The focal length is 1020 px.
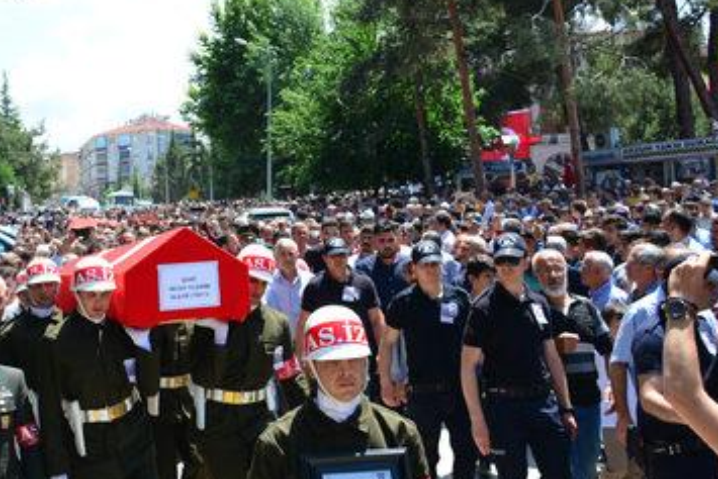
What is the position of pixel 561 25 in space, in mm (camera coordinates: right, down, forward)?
(5172, -5522, 26534)

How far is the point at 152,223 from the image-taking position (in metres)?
21.7

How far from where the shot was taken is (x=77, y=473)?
5.91 meters

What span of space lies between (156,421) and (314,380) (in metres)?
3.59

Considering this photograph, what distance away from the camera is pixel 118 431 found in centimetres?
595

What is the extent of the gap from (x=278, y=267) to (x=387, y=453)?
590cm

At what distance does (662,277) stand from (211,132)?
56.2 meters

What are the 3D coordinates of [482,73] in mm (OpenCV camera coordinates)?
(3917, -5306, 32808)

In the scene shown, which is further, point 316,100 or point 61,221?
point 316,100

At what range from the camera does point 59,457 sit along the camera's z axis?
224 inches

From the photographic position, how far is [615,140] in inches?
1803

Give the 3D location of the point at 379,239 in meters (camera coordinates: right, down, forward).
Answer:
(0.21, 0.00, 10.94)

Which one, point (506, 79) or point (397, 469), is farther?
point (506, 79)

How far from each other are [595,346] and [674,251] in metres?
1.48

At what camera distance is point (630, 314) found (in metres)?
6.16

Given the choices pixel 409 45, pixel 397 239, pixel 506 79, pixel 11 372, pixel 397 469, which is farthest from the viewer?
pixel 506 79

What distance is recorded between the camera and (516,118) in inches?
1561

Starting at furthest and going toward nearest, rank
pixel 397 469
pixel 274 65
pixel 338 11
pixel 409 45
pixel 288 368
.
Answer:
pixel 274 65 → pixel 338 11 → pixel 409 45 → pixel 288 368 → pixel 397 469

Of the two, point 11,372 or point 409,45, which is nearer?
point 11,372

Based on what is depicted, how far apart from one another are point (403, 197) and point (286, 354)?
30722 mm

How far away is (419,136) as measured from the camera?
136 ft

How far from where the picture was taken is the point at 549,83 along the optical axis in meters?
30.7

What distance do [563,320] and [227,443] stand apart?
2.46 metres
